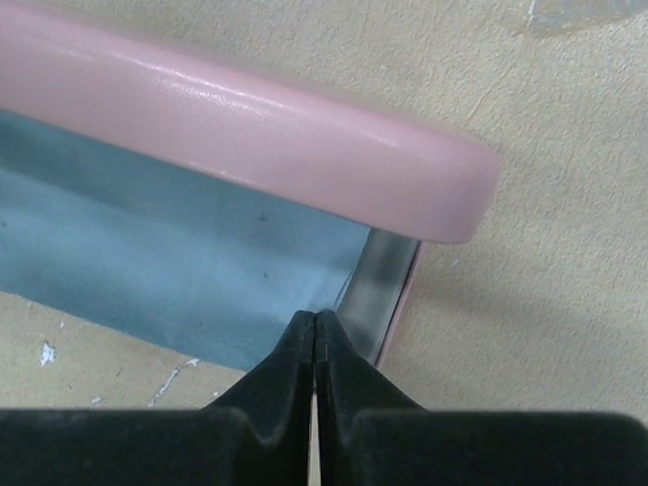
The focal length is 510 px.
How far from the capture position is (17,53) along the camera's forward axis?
0.238ft

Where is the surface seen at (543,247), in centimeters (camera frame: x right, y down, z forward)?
(6.4, 0.1, 14.9)

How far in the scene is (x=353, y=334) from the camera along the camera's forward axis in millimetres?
157

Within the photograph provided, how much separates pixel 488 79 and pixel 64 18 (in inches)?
4.31

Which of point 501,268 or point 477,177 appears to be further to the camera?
point 501,268

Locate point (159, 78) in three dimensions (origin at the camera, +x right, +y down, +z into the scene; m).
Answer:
(-0.023, -0.023, 0.073)

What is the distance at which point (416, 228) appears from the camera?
2.97 inches

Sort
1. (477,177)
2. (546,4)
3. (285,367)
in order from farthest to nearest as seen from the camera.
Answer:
(546,4)
(285,367)
(477,177)

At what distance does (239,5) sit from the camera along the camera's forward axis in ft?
0.484

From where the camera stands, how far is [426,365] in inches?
6.21

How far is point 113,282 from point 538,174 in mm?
133

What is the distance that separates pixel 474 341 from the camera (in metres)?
0.155

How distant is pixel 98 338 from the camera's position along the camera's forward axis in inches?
6.64

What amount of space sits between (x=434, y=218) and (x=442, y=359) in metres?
0.094

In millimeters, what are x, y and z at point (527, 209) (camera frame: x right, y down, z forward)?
(59, -9, 148)

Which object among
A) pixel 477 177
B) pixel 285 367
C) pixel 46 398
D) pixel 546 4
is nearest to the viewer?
pixel 477 177

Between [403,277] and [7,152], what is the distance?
0.413ft

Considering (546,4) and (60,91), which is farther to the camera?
(546,4)

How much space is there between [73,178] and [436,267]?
11.3 centimetres

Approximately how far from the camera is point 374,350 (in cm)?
15.7

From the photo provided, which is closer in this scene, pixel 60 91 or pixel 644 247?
pixel 60 91

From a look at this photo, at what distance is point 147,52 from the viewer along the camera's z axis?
7.3 cm

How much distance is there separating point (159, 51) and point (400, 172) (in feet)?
0.126
